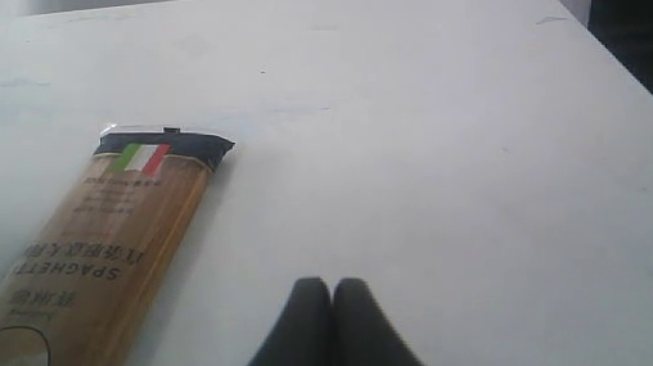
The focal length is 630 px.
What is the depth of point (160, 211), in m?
0.370
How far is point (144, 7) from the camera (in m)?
0.698
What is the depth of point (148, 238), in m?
0.350
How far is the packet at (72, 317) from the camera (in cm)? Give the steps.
Physical size ≈ 7.5 cm
Edges: (2, 284), (130, 346)
Size in pixels = sqrt((130 - 2)^2 + (346 - 284)^2) = 142 px
Distance from the camera = focal length * physical size / size in pixels = 630 * 7.5 / 142 = 33.3 cm
